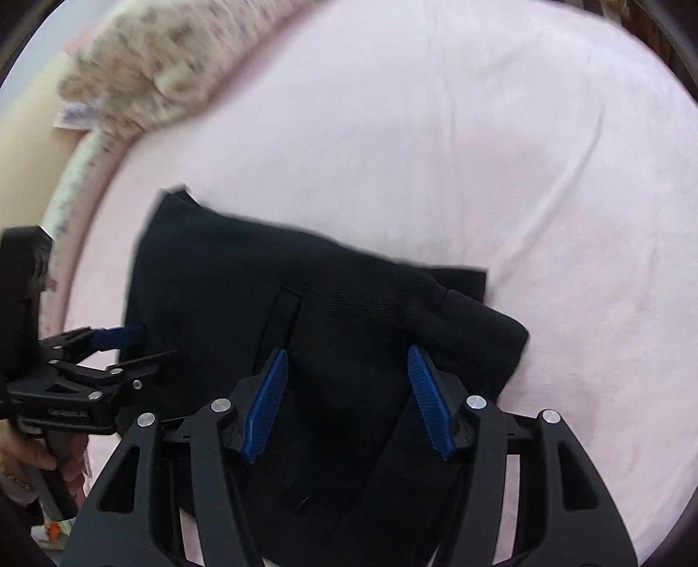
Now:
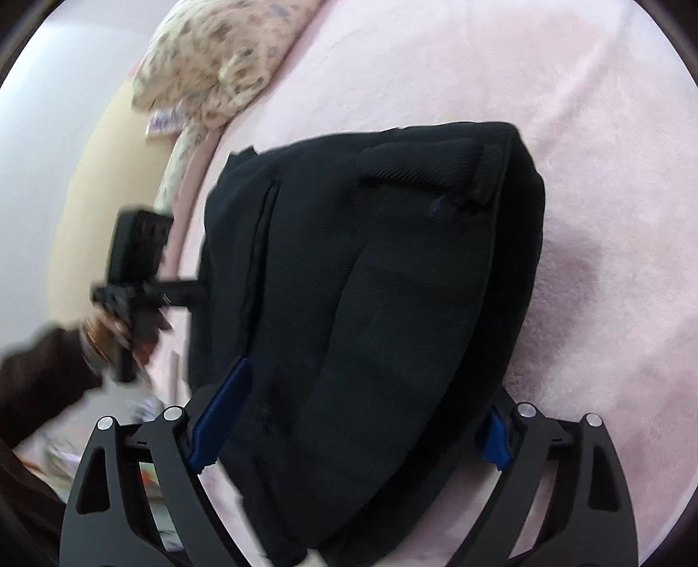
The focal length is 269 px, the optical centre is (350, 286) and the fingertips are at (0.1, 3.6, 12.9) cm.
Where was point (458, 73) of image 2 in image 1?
[439, 186]
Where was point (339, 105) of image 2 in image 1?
[301, 172]
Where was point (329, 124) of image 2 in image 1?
[290, 190]
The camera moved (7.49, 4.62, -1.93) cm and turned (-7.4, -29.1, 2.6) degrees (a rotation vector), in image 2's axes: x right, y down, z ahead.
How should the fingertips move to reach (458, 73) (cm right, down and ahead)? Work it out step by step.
Match in image 1: (439, 186)
Lens distortion: too large to triangulate
Depth ≈ 12.8 cm
Right of the camera ≈ 7.3 cm
Down from the camera ≈ -14.4 cm
Offset = (right, down, depth) − fingertips = (7.3, -14.4, 12.8) − (0.1, 3.6, 12.9) = (7.2, -18.0, -0.1) cm
Between the fingers? no
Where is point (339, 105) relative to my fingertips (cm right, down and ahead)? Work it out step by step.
Match in image 1: (301, 172)
Lens distortion: noticeable, but triangulation still works here
Without the rotation = (301, 172) rotated by (7.4, 29.1, -2.6) degrees = (436, 122)
Parallax in x = 436 − 339 = 97 px
Pixels from centre = 436 − 350 = 86 px
Depth = (focal length × move right − pixels from centre × move ahead) ÷ parallax = (269 × 7.49 − 86 × (-1.93)) ÷ 97 = (2014.81 − (-165.98)) ÷ 97 = 2180.79 ÷ 97 = 22.5 cm
Right of the camera ≈ -1.1 cm
Down from the camera ≈ -18.0 cm
Offset = (right, down, depth) − fingertips = (-1.1, -18.0, 22.5) − (0.1, 3.6, 12.9) = (-1.2, -21.6, 9.6) cm
Between the fingers? no
